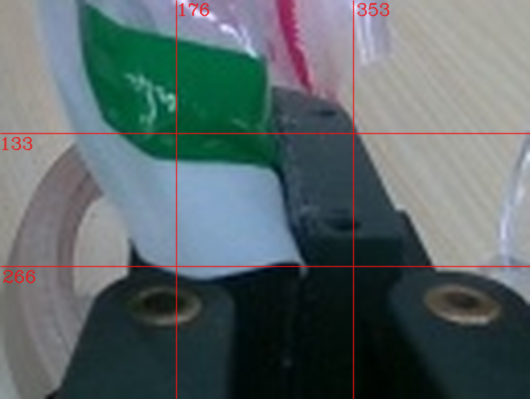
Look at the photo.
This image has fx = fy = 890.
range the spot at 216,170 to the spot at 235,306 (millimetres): 20
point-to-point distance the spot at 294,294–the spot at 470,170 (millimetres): 271
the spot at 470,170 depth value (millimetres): 346
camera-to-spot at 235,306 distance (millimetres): 77
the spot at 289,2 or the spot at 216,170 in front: spot at 216,170
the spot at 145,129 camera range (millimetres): 92
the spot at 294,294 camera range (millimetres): 87
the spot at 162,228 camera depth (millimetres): 89
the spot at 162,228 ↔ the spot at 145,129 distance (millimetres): 11
